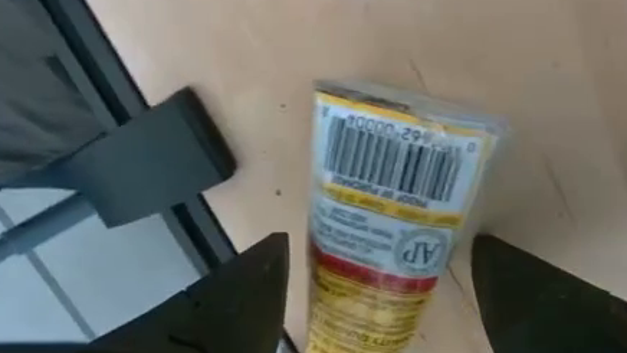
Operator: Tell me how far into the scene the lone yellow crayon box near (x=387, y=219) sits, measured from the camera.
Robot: 3.6 inches.
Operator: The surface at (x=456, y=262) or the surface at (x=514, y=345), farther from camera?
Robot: The surface at (x=456, y=262).
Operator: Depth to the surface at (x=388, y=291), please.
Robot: 3.9 inches.
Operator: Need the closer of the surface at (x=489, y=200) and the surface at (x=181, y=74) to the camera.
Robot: The surface at (x=489, y=200).
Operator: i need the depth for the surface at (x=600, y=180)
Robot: 3.5 inches.
